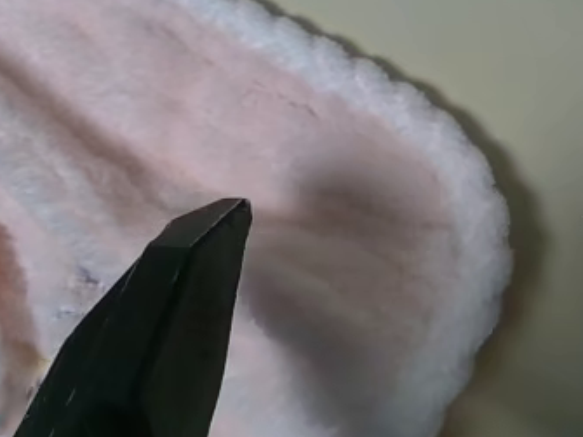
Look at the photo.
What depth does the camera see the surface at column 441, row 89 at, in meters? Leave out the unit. 0.140
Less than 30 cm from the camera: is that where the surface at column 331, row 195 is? yes
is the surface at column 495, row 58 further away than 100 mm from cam yes
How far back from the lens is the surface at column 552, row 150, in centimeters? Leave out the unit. 13.2
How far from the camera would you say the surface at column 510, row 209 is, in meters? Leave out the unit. 0.137
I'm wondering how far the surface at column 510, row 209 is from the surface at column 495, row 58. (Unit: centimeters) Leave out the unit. 3.1
